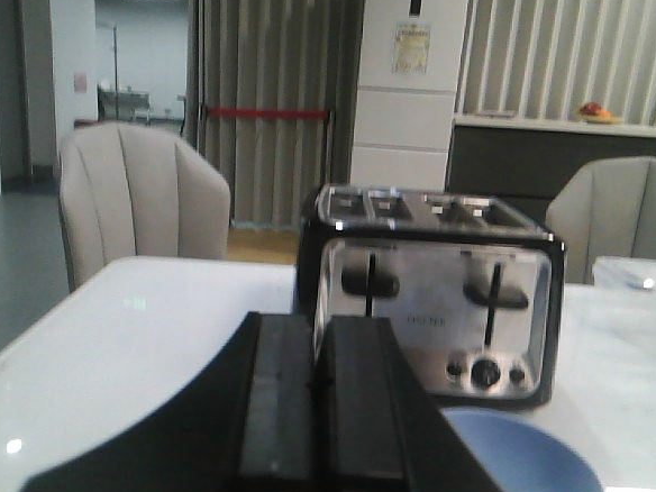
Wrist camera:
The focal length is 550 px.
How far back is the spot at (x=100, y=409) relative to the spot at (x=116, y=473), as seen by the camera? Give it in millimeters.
439 mm
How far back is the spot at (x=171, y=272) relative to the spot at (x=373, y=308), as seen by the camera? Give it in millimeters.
350 mm
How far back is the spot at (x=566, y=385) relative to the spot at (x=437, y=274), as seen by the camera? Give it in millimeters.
96 mm
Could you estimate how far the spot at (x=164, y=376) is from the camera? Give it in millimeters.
565 mm
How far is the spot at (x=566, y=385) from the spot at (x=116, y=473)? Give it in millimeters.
623 mm
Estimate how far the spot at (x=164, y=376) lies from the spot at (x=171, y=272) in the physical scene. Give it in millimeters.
329 mm
